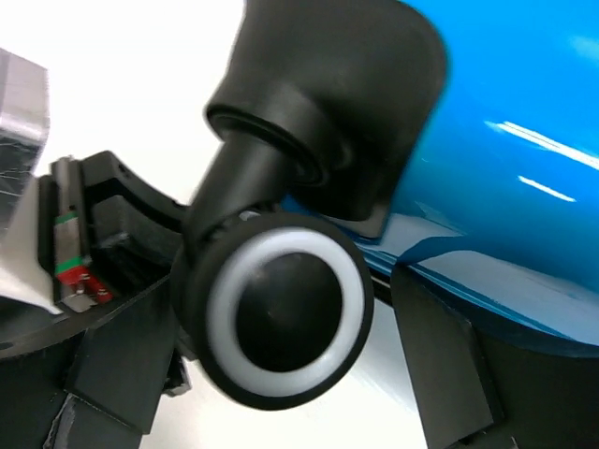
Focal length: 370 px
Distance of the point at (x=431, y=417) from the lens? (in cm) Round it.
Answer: ~10 cm
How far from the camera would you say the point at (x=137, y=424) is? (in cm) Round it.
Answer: ~10 cm
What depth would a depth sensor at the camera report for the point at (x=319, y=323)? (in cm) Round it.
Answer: ~10 cm
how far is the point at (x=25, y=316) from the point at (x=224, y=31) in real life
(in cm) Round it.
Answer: ~35 cm
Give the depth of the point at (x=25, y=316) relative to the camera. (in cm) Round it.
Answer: ~13 cm
